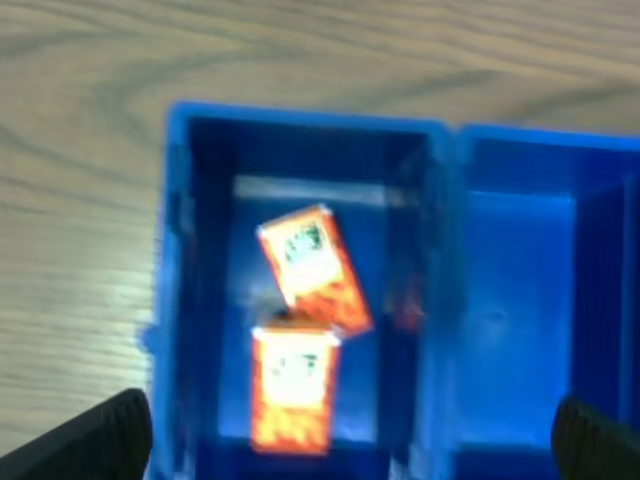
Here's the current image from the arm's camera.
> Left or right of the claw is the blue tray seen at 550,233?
right
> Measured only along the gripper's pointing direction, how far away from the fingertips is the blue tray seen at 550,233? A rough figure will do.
159 mm
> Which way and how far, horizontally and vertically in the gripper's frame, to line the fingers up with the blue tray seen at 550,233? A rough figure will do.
right: 101 mm, then down: 24 mm
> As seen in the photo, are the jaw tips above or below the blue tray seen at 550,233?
below
